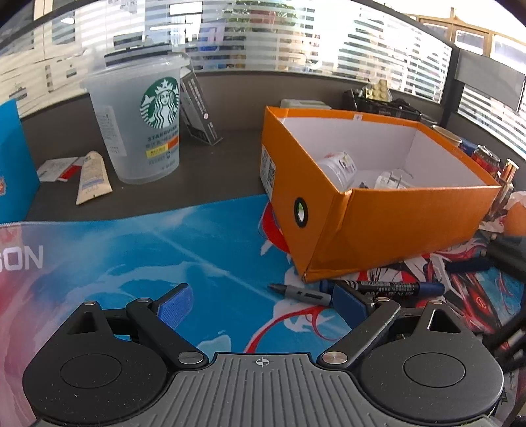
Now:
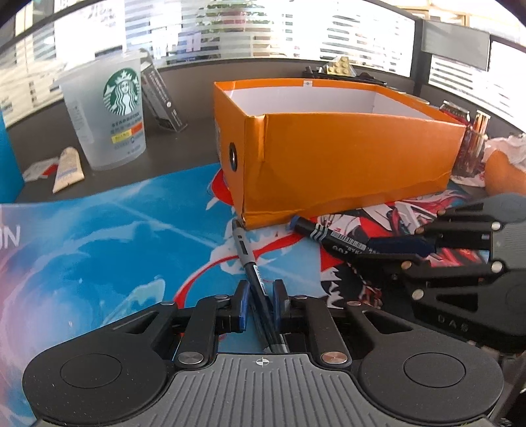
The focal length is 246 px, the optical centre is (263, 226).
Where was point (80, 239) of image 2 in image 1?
[121, 275]
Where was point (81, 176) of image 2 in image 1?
[109, 189]
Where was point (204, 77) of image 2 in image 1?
[243, 87]
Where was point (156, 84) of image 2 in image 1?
[195, 94]
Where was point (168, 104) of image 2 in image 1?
[205, 116]
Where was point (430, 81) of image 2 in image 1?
[459, 110]
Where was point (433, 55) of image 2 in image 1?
[466, 85]
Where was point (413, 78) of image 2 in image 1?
[442, 104]
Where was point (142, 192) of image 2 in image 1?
[187, 224]
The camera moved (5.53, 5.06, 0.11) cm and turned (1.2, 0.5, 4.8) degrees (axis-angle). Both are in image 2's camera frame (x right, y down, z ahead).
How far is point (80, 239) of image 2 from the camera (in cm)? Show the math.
In image 1: (121, 275)
Lens distortion: too large to triangulate
Depth ≈ 20.5 cm
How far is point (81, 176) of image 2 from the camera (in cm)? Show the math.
In image 1: (109, 189)
Lens distortion: too large to triangulate
Depth ≈ 30.5 cm
